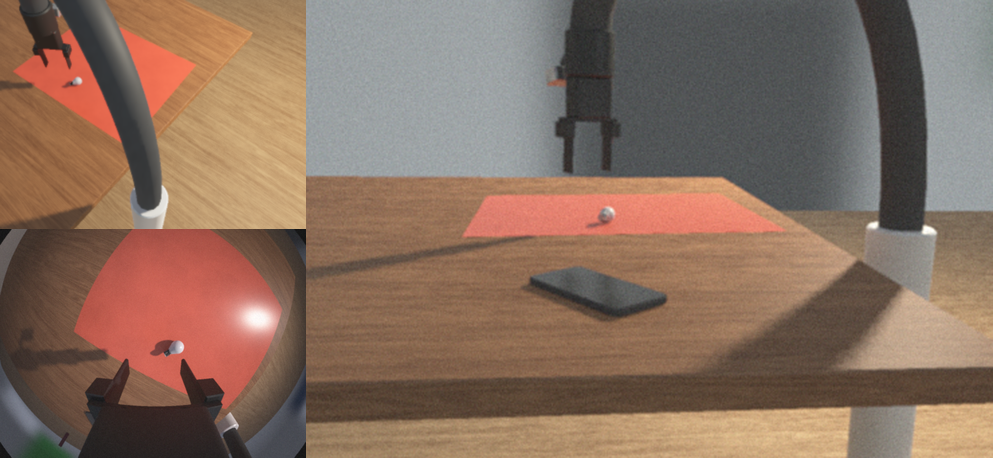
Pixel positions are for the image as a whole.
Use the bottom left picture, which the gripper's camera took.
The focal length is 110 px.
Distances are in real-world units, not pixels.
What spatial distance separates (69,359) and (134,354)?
0.570ft

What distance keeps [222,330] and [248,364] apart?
13.9 centimetres

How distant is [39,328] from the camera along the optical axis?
0.210 m

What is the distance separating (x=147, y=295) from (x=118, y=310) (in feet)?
0.196

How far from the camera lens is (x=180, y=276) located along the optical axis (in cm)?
18.0

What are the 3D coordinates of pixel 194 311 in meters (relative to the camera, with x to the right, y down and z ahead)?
(0.076, -0.060, 0.196)

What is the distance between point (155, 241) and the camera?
0.162 m

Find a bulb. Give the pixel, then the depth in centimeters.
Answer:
(174, 348), 19.0 centimeters

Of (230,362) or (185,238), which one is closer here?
(185,238)

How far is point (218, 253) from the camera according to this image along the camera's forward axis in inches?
6.32

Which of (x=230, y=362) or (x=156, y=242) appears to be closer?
(x=156, y=242)

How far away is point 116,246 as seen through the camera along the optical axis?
16.5cm

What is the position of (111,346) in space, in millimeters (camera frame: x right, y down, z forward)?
(-82, 7, 216)

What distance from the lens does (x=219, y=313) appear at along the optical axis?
0.194 metres

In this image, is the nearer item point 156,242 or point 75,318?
point 156,242

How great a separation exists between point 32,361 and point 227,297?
620 mm

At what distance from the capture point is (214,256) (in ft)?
0.536

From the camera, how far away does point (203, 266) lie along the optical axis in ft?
0.565
